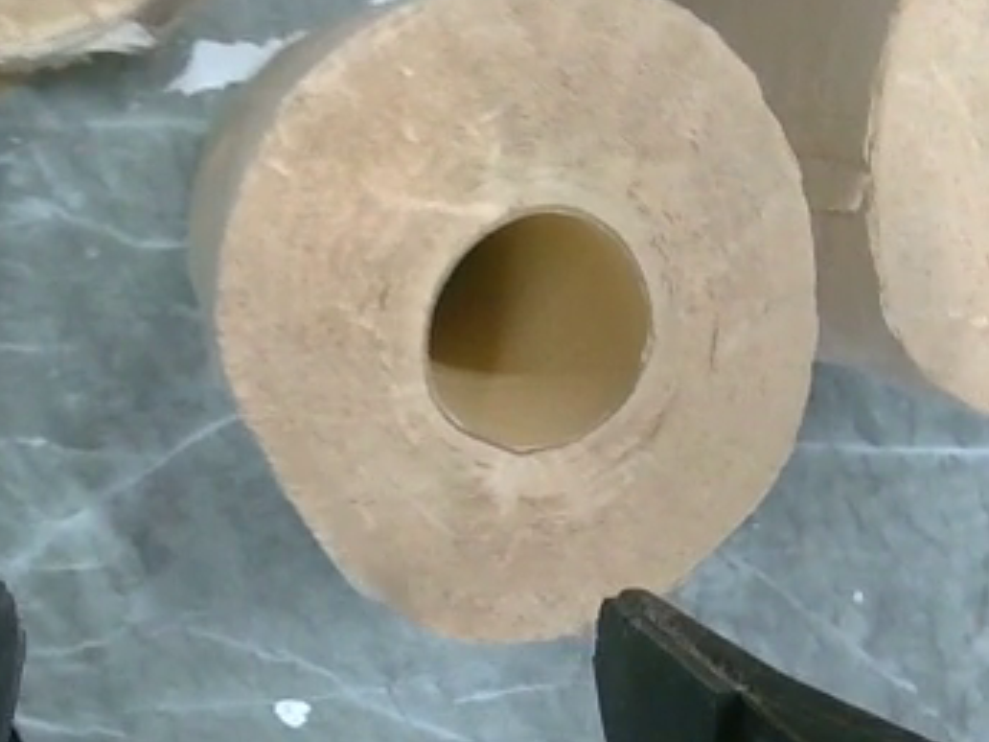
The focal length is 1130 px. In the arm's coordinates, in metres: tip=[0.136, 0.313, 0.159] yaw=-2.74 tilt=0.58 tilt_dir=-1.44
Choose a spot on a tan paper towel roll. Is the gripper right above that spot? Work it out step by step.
Tan paper towel roll: at (521, 447)
Going straight down, the gripper lands at: (286, 488)
Offset right in the picture ≈ 0.041 m
Offset up in the picture ≈ 0.004 m
Picture right, in the arm's axes = (cos(yaw), sin(yaw)) = (cos(-2.74), sin(-2.74)) = (-0.920, -0.391)
Picture up, in the arm's axes = (-sin(yaw), cos(yaw)) = (0.391, -0.920)
Move = offset right × picture right + offset up × picture up = 0.041 × (-0.920, -0.391) + 0.004 × (0.391, -0.920) = (-0.036, -0.020) m
Target = tip + move = (0.136, 0.313) + (-0.036, -0.020) = (0.100, 0.293) m
Distance to move = √((-0.036)² + (-0.020)²) = 0.041 m
Lined up (within 0.02 m)? 0.041 ≥ 0.02, so no
